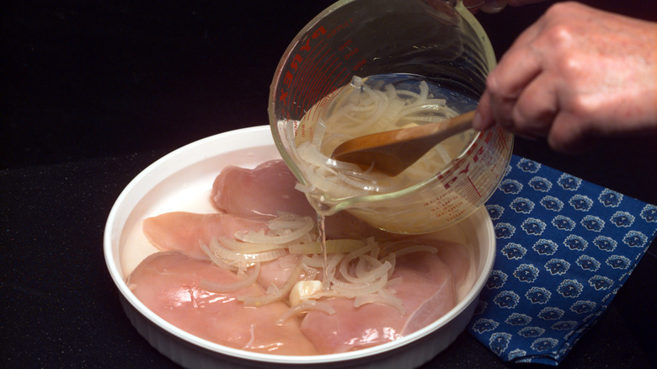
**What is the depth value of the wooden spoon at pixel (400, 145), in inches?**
It's about 24.9in away.

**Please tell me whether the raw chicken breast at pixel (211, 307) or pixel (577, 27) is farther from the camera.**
I think the raw chicken breast at pixel (211, 307).

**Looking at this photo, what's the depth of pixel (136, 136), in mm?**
It's about 898mm away.

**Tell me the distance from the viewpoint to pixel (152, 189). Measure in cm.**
It's about 77.6cm away.

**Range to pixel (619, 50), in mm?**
Somewhere near 523mm.

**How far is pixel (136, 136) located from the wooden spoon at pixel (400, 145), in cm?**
The distance is about 34.7cm.

